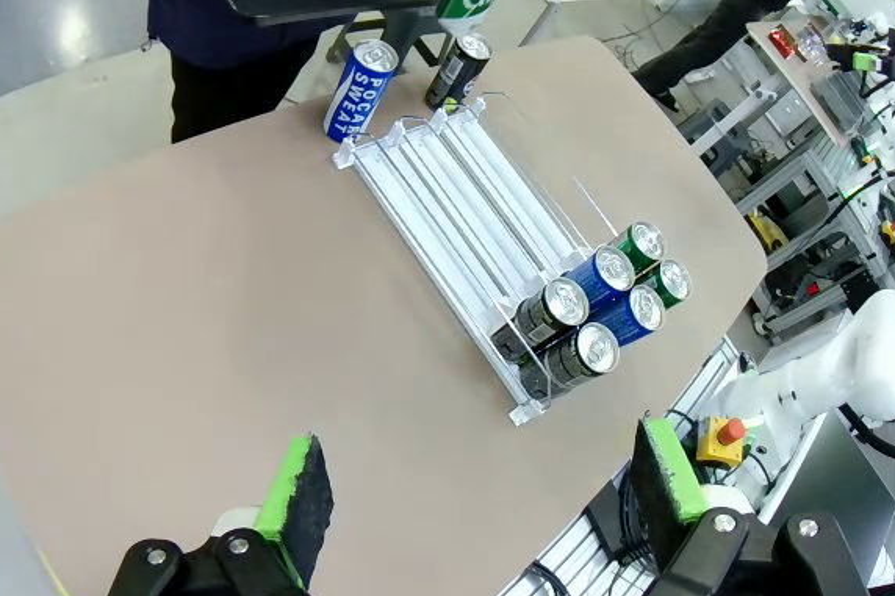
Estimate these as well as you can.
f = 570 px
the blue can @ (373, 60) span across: 2.0 inches
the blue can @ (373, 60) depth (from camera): 22.8 inches
